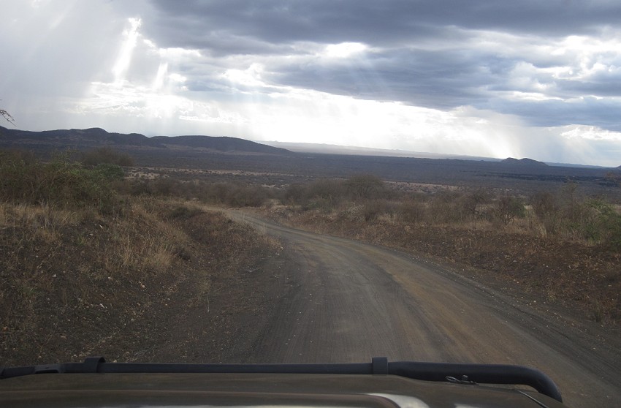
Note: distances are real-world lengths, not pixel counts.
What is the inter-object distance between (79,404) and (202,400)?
520 millimetres

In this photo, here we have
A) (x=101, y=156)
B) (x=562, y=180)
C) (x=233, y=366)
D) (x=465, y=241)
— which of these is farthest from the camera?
(x=562, y=180)

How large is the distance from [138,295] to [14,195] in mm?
4584

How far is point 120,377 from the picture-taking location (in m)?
2.77

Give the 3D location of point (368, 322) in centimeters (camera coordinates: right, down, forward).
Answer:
(94, 190, 805)

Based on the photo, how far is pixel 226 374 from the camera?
285 centimetres

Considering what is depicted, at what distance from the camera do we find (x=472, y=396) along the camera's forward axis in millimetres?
2381

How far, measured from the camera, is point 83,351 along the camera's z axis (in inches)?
250

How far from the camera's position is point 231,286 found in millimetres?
10797

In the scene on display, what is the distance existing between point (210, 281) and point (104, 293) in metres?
3.13

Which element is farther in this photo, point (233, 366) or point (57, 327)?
point (57, 327)

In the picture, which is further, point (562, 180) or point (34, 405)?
point (562, 180)

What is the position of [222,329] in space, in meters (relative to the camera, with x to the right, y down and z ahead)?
(-1.33, 1.90, 7.55)

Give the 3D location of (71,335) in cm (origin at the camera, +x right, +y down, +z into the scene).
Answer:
(-318, 176, 664)

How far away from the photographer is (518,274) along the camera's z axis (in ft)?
42.3

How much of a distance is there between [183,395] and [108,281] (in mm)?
7111

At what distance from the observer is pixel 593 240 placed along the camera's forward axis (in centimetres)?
1411

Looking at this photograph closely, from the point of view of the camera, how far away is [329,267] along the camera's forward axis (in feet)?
44.5

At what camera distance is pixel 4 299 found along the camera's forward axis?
21.8 ft

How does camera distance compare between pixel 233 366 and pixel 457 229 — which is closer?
pixel 233 366

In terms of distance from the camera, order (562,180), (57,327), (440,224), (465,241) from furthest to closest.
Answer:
1. (562,180)
2. (440,224)
3. (465,241)
4. (57,327)

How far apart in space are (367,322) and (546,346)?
259 cm

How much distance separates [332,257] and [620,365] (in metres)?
9.73
